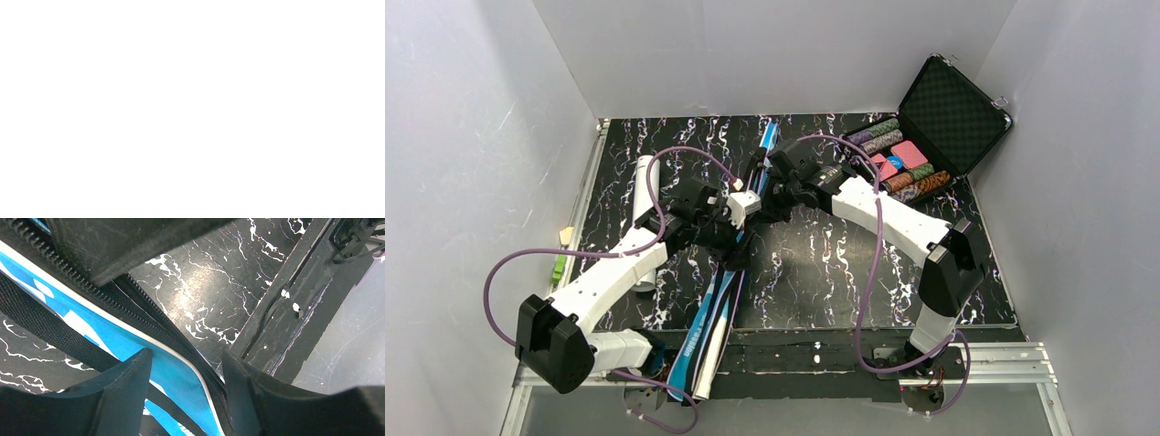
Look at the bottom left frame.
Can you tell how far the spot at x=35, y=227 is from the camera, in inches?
2.6 inches

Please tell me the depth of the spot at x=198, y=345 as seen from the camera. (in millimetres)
300 millimetres

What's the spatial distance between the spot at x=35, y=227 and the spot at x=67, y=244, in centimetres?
1.4 centimetres

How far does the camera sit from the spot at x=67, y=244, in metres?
0.066 metres

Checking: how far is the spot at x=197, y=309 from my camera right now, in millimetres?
290 millimetres

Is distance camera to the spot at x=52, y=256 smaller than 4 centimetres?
no

